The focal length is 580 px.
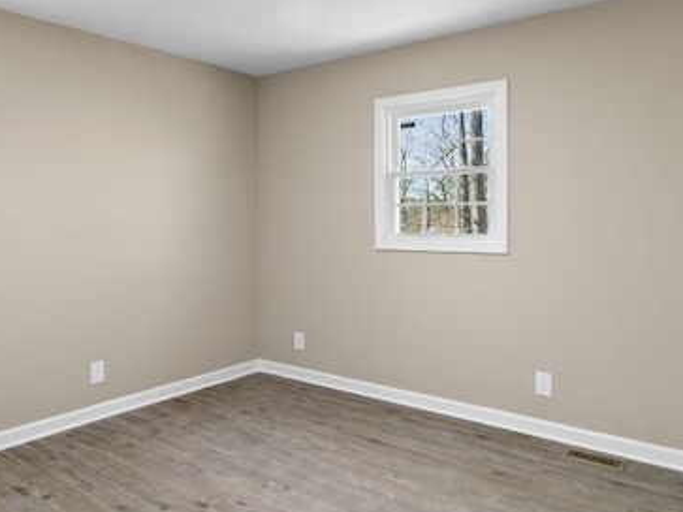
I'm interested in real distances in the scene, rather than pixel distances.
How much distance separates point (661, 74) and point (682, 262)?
998 mm

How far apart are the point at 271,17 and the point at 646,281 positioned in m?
2.59

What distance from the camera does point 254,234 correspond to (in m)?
4.96

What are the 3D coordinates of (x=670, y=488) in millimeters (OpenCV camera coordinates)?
(1571, 1103, 3074)

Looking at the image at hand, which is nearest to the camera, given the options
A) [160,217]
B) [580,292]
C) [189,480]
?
[189,480]

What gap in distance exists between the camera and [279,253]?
4860mm

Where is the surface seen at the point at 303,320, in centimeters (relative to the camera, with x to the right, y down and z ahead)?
(-32, 51, 475)

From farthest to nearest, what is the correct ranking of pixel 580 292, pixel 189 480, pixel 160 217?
1. pixel 160 217
2. pixel 580 292
3. pixel 189 480

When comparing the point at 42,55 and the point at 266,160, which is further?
the point at 266,160

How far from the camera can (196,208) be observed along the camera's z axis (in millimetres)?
4436

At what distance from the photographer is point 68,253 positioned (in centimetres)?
357

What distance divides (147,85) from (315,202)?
1547 mm

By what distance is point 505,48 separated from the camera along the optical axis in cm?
364

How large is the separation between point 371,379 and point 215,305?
1343mm

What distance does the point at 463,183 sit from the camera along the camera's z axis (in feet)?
13.1

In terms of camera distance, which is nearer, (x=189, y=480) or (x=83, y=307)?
(x=189, y=480)

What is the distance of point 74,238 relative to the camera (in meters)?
3.59

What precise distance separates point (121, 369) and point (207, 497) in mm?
1446

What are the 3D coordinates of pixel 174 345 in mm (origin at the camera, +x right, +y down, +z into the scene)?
(-1256, 654, 4308)

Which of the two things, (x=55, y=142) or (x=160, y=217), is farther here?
(x=160, y=217)

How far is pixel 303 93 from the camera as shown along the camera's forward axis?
4592mm

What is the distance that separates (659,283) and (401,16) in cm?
207

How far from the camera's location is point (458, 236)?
13.3ft
